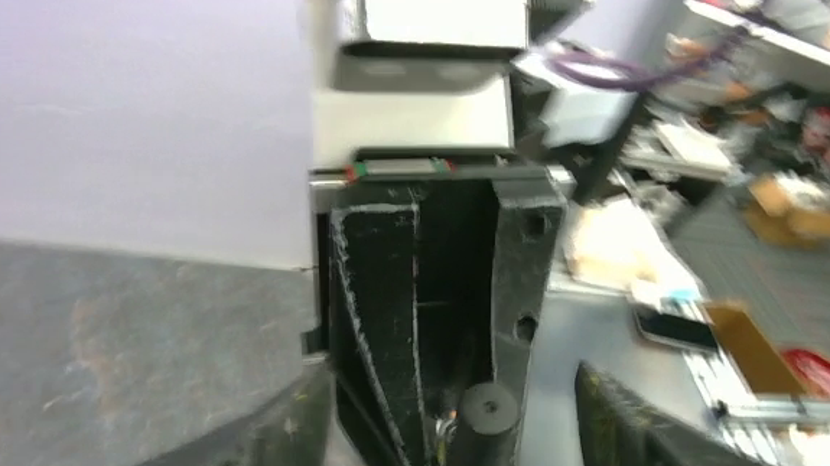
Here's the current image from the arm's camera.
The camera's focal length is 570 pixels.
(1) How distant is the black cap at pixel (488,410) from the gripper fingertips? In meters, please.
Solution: 0.02
